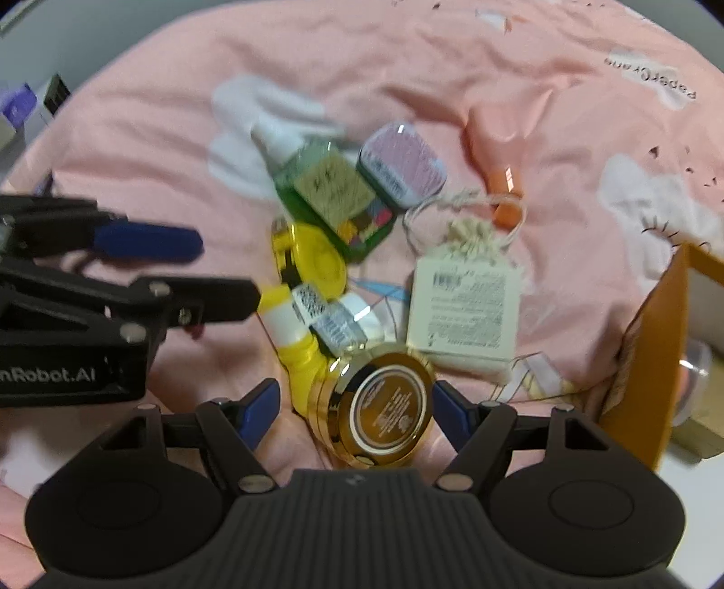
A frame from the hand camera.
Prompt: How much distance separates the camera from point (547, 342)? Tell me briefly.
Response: Point (547, 342) sits about 195 mm away.

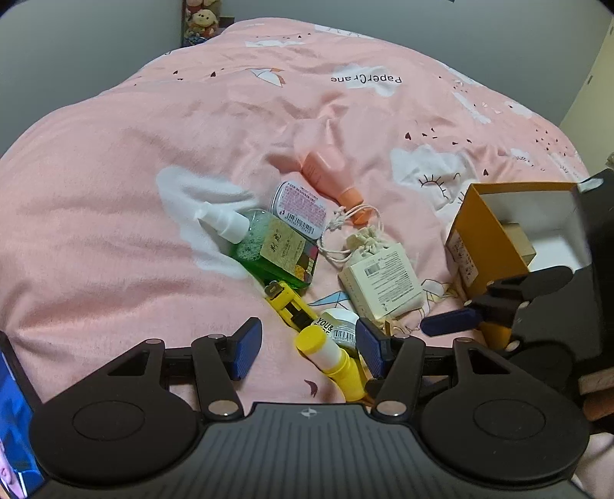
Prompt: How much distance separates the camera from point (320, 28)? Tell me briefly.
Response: Point (320, 28) sits about 951 mm away.

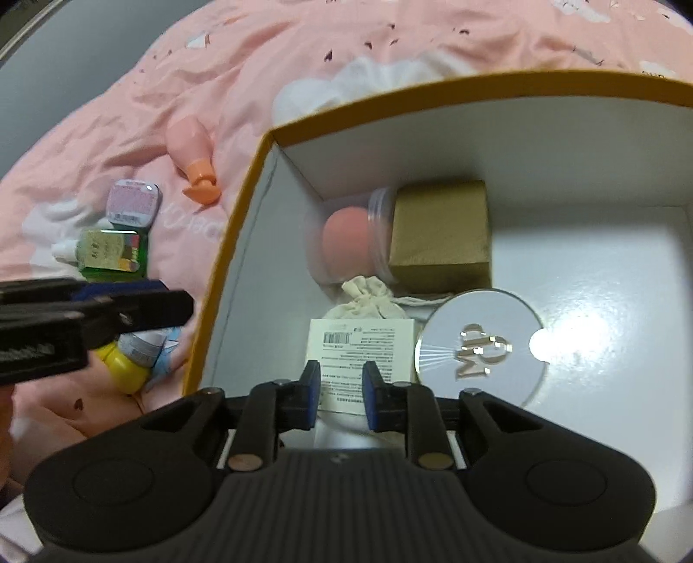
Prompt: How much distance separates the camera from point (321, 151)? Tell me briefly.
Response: Point (321, 151) sits about 186 mm away.

